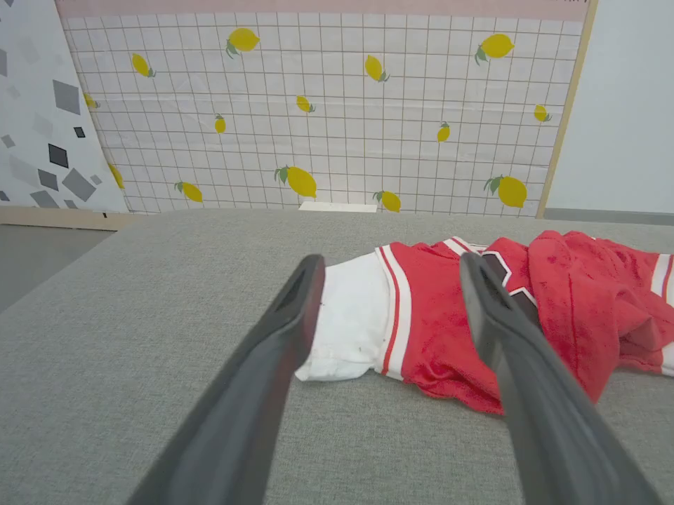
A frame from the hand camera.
Point to the lemon-print panel, then give the depth in m.
=> 352,106, 0.84 metres
Which sits in front relative to the camera, the spot at pixel 583,277 or the spot at pixel 524,211? Reply in plain English.
=> I'd say the spot at pixel 583,277.
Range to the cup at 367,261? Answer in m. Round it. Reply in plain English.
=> I can't tell, because I don't see any cup.
How far is the spot at pixel 382,389 from where the picture was taken? Answer in m. Round it. Reply in plain English.
=> About 0.22 metres.
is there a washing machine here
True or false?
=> false
